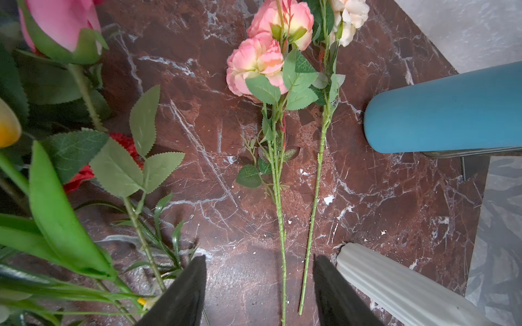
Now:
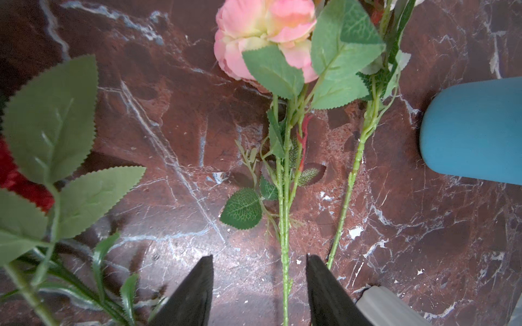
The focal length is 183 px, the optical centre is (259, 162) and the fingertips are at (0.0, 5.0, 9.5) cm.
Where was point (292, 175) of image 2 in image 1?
[279, 155]
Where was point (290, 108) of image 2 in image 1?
[274, 110]
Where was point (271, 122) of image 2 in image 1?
[264, 118]
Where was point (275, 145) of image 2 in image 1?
[267, 132]
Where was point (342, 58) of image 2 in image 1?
[299, 80]
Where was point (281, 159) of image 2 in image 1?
[271, 142]
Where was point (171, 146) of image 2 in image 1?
[200, 139]
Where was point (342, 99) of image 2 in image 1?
[304, 103]
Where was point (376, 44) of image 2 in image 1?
[313, 72]
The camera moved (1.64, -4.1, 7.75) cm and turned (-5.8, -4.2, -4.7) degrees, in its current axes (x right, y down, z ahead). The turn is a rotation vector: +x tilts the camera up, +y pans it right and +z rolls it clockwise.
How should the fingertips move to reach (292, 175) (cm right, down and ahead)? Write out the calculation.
Match in image 1: (279, 155)
Lens distortion: small
Corrected for the turn = (279, 155) rotated by (5.8, 4.2, 4.7) degrees = (294, 138)
Parallax in y = 138 - 175 = -37 px
Pixels from centre = 138 - 162 = -24 px
Depth = (focal length × move down - pixels from centre × move ahead) / parallax = (183 × (-4.1) - (-24) × 7.75) / (-37) = (-750.3 - (-186)) / (-37) = -564.3 / (-37) = 15.3 cm
Right of the camera = (x - centre x) × depth / focal length = (292 - 259) × 15.3 / 183 = 2.8 cm
Down from the camera = (y - centre y) × depth / focal length = (175 - 162) × 15.3 / 183 = 1.1 cm
From the fingertips = (right, down, depth) - fingertips = (2.8, 1.1, 15.3) - (0.0, 5.0, 9.5) = (2.8, -3.9, 5.8) cm
Would closing now pinch that exact spot? no
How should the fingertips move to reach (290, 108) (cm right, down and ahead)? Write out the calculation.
Match in image 1: (274, 110)
Lens distortion: small, but non-square pixels can throw off triangulation
Estimated depth ≈ 13.2 cm
Right of the camera ≈ 2.2 cm
Down from the camera ≈ -3.6 cm
From the fingertips = (right, down, depth) - fingertips = (2.2, -3.6, 13.2) - (0.0, 5.0, 9.5) = (2.2, -8.6, 3.7) cm
Would closing now pinch that exact spot? no
